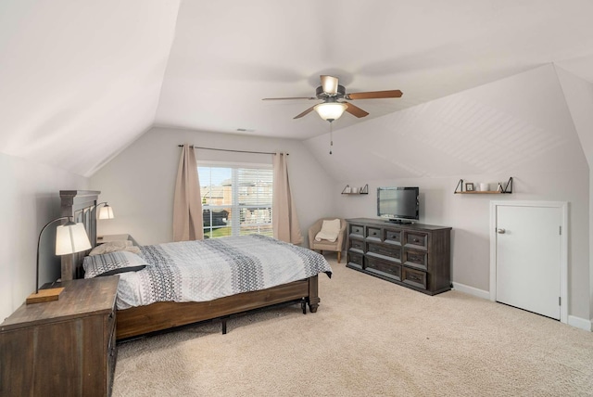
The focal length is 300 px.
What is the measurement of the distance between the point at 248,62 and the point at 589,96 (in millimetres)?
2988

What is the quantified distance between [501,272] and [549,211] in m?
0.92

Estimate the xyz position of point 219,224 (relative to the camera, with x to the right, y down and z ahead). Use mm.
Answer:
(-1458, 480, 5578)

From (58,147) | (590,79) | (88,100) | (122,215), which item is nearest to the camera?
(88,100)

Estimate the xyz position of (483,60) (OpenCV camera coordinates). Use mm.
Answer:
(1512, -1114, 2396)

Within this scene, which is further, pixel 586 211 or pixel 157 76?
pixel 586 211

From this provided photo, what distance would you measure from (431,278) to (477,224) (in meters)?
0.96

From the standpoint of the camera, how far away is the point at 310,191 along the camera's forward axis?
638 centimetres

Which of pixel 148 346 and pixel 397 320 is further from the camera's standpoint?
pixel 397 320

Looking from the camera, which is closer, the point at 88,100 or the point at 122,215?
the point at 88,100

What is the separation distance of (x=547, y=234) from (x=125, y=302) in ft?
14.1

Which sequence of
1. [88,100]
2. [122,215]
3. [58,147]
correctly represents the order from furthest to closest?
[122,215] > [58,147] > [88,100]

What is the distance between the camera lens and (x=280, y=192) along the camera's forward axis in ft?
19.2

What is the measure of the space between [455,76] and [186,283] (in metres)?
3.13

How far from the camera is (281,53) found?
2.30 meters

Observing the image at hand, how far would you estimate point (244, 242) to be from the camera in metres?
4.00

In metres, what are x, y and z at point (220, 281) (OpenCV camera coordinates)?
(-0.74, 0.80, 2.86)

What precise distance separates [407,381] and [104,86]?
2.81 meters

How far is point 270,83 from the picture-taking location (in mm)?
2943

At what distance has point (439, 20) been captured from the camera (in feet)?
6.07

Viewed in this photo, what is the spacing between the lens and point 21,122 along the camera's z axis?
1344 mm

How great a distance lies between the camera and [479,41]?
209 centimetres

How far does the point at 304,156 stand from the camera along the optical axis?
6254 mm
